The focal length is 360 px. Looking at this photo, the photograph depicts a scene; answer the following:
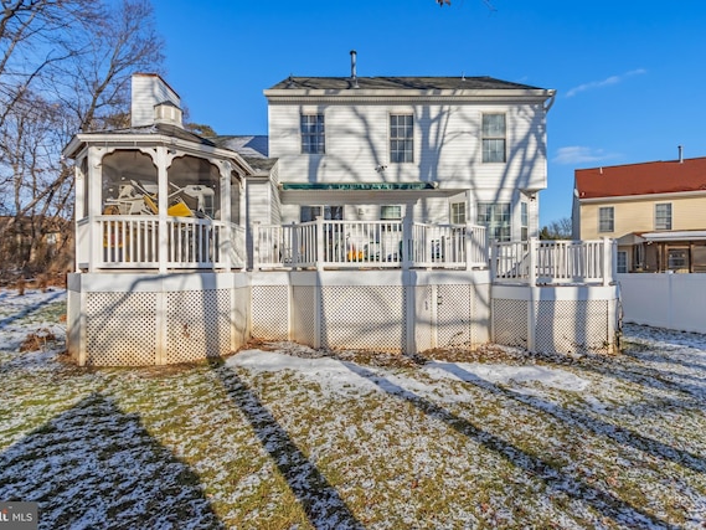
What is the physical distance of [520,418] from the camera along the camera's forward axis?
388 centimetres

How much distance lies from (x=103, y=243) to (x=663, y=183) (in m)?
25.4

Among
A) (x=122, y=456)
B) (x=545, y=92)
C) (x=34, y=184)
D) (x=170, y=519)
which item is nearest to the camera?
(x=170, y=519)

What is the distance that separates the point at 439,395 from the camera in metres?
4.52

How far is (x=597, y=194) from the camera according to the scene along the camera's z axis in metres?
20.2

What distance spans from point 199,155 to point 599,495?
6.74 metres

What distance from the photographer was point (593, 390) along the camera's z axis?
4.79m

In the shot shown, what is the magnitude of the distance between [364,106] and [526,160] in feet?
17.4

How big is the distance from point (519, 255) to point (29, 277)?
20.1 m

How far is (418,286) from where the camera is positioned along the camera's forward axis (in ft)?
20.8

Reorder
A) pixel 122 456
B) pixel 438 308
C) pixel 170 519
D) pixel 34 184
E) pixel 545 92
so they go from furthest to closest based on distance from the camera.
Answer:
pixel 34 184 > pixel 545 92 > pixel 438 308 > pixel 122 456 > pixel 170 519

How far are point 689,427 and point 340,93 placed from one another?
10623 millimetres

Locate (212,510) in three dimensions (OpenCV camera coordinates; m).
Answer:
(-0.93, 1.64, 2.38)

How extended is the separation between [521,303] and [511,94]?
744 centimetres

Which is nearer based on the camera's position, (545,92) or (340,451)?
(340,451)

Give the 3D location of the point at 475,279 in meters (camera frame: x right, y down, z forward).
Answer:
(2.29, 0.28, 6.72)

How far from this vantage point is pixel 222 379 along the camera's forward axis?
497 centimetres

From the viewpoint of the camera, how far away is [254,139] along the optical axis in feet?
41.8

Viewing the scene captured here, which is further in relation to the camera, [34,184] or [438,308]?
[34,184]

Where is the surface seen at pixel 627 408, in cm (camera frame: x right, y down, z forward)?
(320, 168, 422)

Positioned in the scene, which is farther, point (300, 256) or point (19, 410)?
point (300, 256)

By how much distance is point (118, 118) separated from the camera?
2075 cm

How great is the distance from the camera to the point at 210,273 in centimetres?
590
